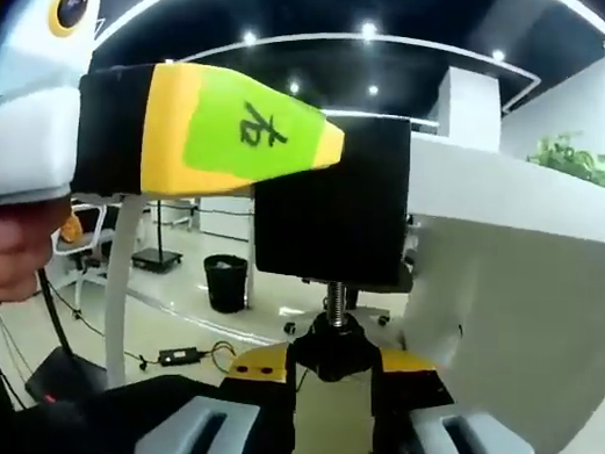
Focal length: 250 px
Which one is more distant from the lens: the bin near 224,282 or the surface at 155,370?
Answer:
The bin near 224,282
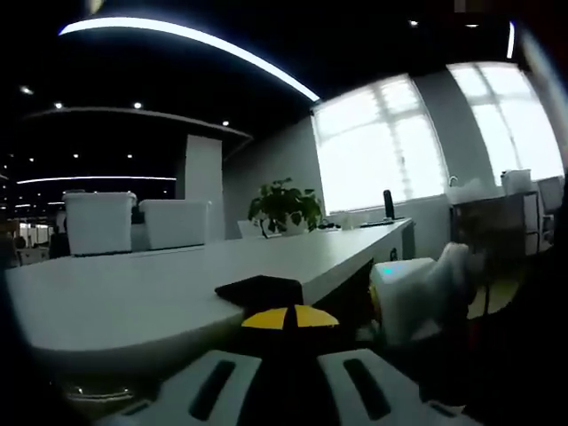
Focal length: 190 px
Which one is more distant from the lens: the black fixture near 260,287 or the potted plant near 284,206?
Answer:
The potted plant
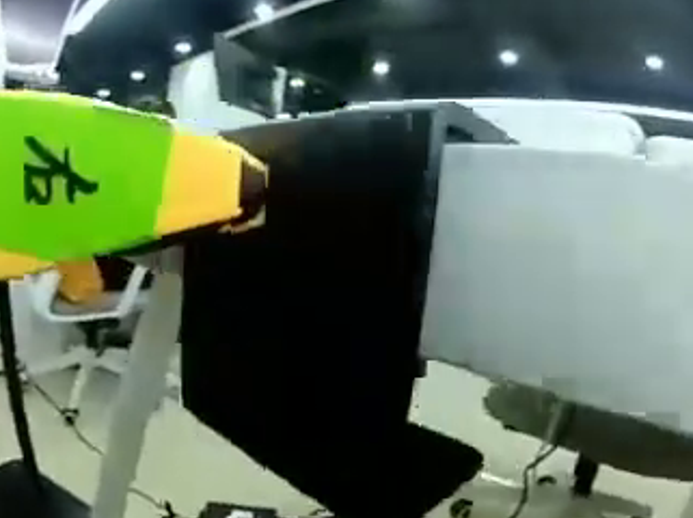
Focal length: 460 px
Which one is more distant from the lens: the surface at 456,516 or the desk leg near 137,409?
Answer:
The surface at 456,516
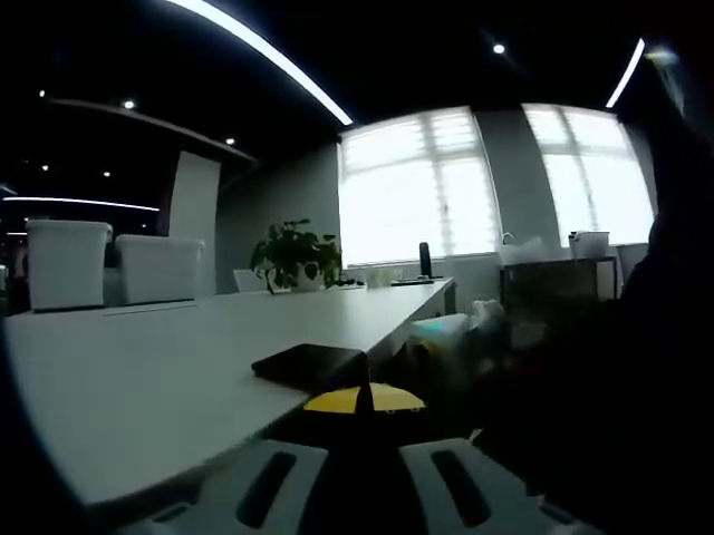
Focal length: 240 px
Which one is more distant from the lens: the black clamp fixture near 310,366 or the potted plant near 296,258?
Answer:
The potted plant
